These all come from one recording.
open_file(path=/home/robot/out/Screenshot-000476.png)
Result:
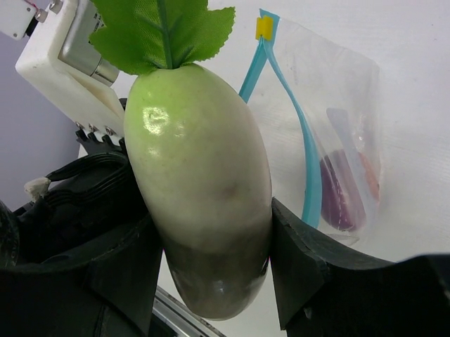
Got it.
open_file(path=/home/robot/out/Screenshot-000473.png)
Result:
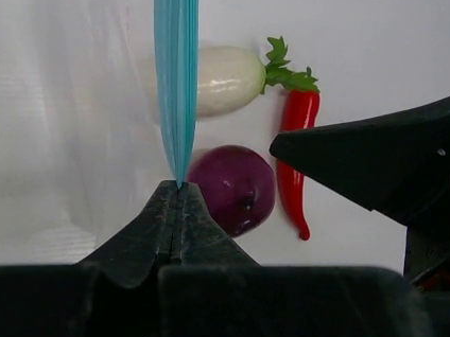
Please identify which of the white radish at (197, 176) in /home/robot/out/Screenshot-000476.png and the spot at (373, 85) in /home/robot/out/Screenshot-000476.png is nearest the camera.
white radish at (197, 176) in /home/robot/out/Screenshot-000476.png
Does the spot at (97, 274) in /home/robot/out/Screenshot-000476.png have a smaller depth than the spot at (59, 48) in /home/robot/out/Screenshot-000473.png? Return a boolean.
True
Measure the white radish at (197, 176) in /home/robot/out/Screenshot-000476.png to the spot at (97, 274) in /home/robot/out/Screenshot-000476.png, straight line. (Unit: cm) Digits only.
4.2
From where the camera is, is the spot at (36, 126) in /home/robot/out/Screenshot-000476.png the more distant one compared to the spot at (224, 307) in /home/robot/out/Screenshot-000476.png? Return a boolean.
True
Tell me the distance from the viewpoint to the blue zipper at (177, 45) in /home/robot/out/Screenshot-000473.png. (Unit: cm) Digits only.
11.9
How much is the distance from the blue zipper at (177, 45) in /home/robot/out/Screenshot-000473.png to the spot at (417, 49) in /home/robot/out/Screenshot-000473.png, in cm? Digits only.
52.8
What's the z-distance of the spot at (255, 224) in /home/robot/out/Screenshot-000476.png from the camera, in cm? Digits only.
11.1
